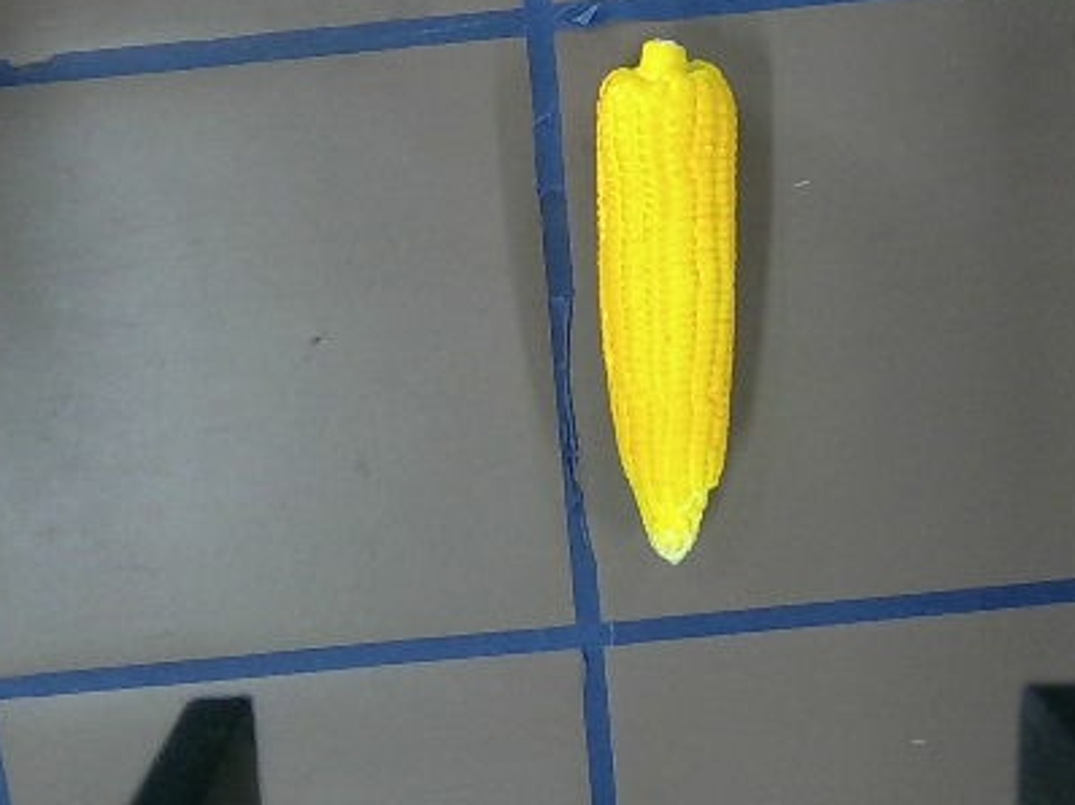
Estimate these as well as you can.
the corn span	19 cm
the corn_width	5 cm
